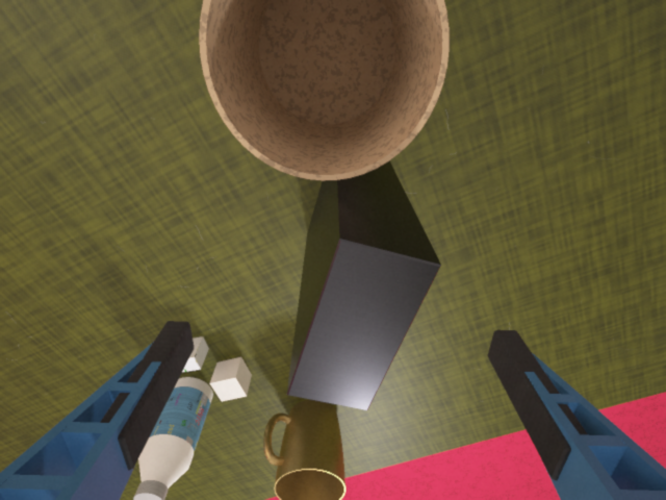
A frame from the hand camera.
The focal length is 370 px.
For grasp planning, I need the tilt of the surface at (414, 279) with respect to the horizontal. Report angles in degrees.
0

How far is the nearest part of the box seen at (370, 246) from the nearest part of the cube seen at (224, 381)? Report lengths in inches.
7.8

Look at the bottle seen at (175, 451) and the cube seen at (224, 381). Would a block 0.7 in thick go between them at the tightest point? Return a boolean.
True

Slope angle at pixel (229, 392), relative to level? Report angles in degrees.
0

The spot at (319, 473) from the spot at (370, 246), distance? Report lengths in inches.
17.8

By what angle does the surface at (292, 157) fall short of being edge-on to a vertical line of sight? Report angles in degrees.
0

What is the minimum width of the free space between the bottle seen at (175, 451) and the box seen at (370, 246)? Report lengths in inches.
10.4

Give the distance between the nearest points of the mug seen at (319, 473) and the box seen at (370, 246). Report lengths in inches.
9.5

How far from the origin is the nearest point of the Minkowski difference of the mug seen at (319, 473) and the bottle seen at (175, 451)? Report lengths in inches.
3.1

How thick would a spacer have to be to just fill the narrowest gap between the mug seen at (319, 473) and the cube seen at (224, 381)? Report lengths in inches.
1.9

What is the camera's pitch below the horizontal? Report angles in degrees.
61

